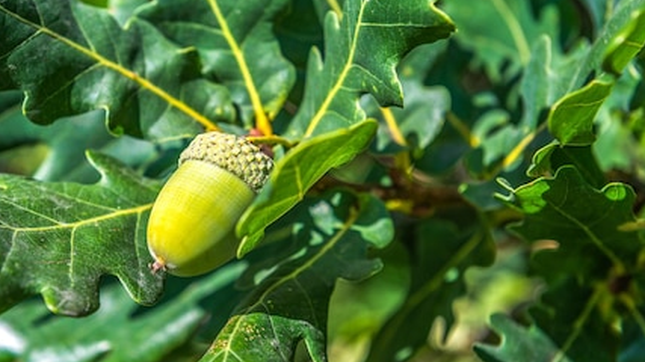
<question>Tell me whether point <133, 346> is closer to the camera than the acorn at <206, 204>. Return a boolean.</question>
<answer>False</answer>
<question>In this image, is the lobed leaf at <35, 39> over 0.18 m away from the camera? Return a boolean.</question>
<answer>True</answer>
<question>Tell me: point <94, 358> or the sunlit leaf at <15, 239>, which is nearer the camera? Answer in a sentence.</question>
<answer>The nearer one is the sunlit leaf at <15, 239>.</answer>
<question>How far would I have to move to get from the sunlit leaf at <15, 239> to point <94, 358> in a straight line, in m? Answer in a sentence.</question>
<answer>I get 0.107 m.</answer>
